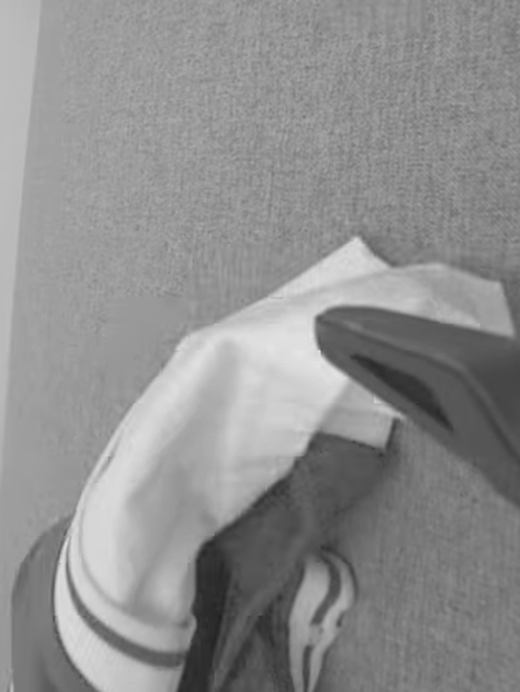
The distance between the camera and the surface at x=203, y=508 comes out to 0.186 m.
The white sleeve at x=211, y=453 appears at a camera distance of 0.179 m.
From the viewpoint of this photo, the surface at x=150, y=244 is 0.291 m away.
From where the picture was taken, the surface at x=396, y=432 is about 0.203 m away.
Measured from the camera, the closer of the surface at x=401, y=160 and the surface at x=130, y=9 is the surface at x=401, y=160.
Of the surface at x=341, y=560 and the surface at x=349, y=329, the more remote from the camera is the surface at x=341, y=560.
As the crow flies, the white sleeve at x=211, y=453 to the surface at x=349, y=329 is 0.087 m.
